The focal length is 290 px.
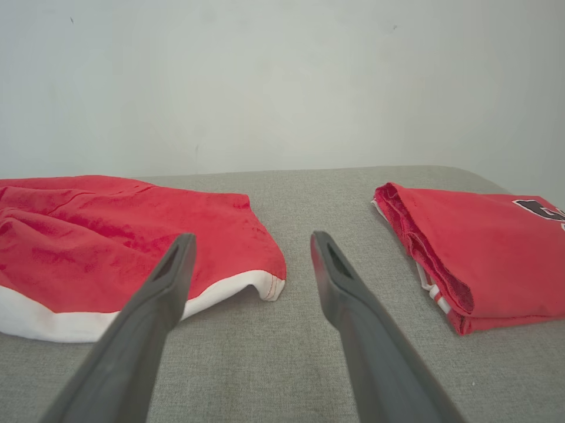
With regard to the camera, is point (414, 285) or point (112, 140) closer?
point (414, 285)

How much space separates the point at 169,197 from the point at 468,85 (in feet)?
2.009

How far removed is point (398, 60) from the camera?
1.855 ft

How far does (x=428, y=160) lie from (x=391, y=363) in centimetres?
68.2

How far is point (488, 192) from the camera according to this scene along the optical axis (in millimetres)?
422

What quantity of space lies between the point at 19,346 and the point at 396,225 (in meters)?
0.330

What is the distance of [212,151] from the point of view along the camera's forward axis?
621mm

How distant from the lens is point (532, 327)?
206mm

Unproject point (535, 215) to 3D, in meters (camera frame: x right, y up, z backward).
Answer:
(0.246, -0.004, -0.288)

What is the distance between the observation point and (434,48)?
560 millimetres

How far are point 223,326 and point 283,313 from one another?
0.045 m

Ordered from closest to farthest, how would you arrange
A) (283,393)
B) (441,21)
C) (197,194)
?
(283,393) → (197,194) → (441,21)

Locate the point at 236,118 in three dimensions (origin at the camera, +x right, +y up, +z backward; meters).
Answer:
(-0.094, 0.190, -0.595)

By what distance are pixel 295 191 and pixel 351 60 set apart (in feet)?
1.071

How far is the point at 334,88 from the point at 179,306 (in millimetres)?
579

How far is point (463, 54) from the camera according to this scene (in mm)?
568

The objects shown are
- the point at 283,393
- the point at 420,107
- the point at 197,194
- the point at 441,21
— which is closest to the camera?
the point at 283,393

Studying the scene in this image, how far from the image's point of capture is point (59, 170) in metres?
0.615

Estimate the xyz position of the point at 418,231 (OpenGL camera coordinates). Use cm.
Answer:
(11.6, -1.8, -25.2)

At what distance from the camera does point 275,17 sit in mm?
521

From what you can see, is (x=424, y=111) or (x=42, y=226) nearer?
(x=42, y=226)

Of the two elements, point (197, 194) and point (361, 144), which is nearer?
point (197, 194)

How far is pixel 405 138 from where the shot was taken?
63.4 centimetres
